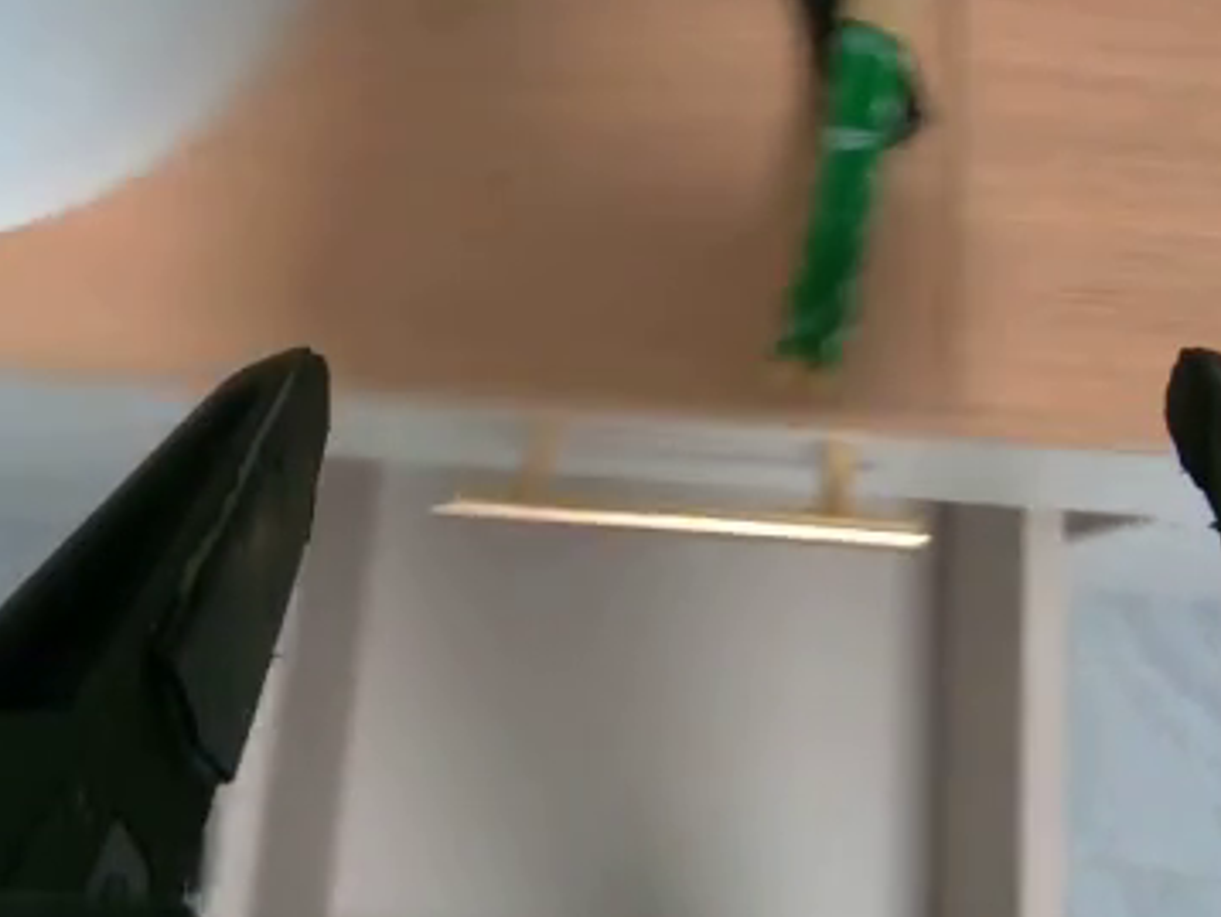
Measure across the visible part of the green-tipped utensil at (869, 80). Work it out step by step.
Physical span ≈ 1.8 cm
Edges: (830, 74), (917, 89)
Span in pixels = √((917 − 830)² + (89 − 74)²) = 88 px
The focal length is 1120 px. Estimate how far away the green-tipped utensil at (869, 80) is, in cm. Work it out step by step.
Depth = focal length × physical span ÷ span in pixels = 1120 × 1.8 ÷ 88 = 22.9 cm
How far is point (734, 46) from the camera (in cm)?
22.7
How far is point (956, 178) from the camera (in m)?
0.221
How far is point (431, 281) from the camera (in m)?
0.215
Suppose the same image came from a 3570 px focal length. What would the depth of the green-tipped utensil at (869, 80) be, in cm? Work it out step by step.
Depth = focal length × physical span ÷ span in pixels = 3570 × 1.8 ÷ 88 = 73.0 cm
